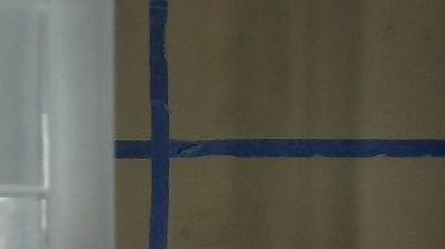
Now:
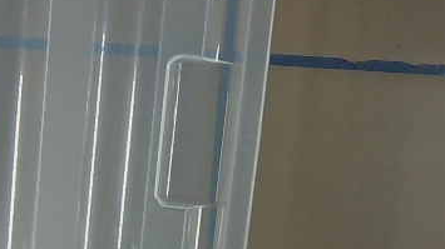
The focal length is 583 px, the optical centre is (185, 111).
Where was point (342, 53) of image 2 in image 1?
out of view
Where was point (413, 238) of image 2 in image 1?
out of view
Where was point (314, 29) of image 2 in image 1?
out of view
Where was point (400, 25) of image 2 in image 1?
out of view
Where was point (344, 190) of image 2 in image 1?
out of view
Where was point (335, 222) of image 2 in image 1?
out of view
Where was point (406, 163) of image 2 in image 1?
out of view
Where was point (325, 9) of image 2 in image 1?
out of view
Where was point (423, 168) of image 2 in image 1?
out of view
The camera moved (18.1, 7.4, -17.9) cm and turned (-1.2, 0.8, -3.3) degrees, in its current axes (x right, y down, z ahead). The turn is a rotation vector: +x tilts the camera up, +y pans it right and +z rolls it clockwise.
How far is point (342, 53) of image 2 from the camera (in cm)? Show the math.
Match in image 1: out of view, so can't triangulate
Depth: about 50.8 cm
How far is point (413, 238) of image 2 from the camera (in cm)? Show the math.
Match in image 1: out of view, so can't triangulate
Depth: about 53.1 cm
